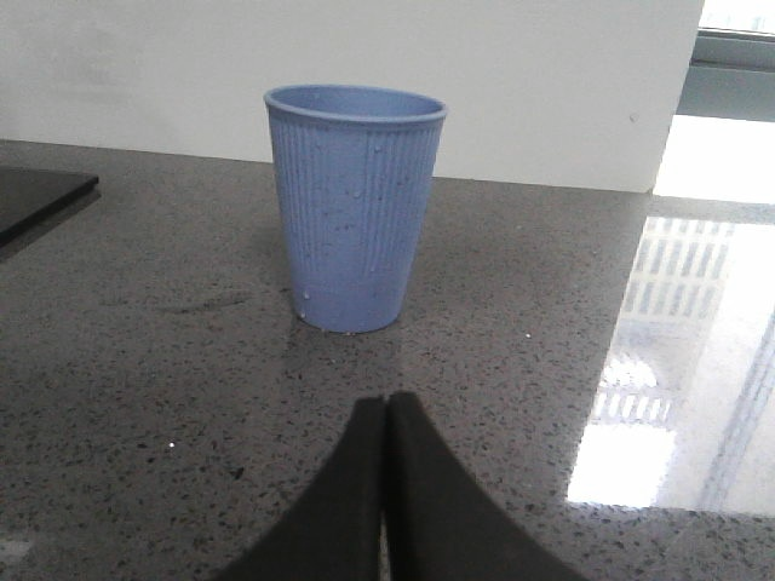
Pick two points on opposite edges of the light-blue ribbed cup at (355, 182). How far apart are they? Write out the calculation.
Real size ≈ 12.4 cm
Opposite edges: (355, 86), (355, 332)
Apparent size = 332 − 86 = 246 px
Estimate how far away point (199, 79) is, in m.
0.52
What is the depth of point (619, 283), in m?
0.37
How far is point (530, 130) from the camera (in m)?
0.53
